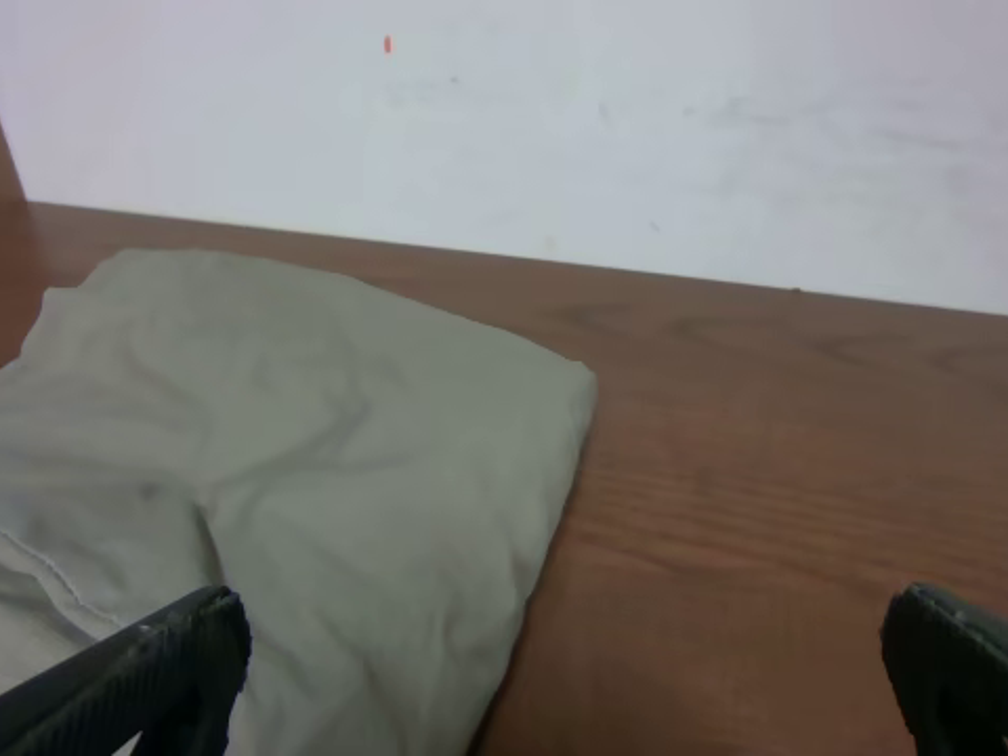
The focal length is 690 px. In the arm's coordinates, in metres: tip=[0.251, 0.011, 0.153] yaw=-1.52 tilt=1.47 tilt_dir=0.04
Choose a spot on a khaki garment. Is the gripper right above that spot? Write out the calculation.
Khaki garment: at (295, 463)
Going straight down, the gripper lands: below the picture
Gap right in the picture ≈ -0.104 m
Gap up in the picture ≈ 0.159 m
Picture right, in the arm's axes = (cos(yaw), sin(yaw)) = (cos(-1.52), sin(-1.52)) = (0.051, -0.999)
Picture up, in the arm's axes = (-sin(yaw), cos(yaw)) = (0.999, 0.051)
Move = gap right · picture right + gap up · picture up = -0.104 · (0.051, -0.999) + 0.159 · (0.999, 0.051) = (0.154, 0.112) m
Target = tip + move = (0.251, 0.011) + (0.154, 0.112) = (0.405, 0.123) m
Distance to move = √(0.154² + 0.112²) = 0.190 m
Lined up (within 0.02 m)? 0.190 ≥ 0.02, so no
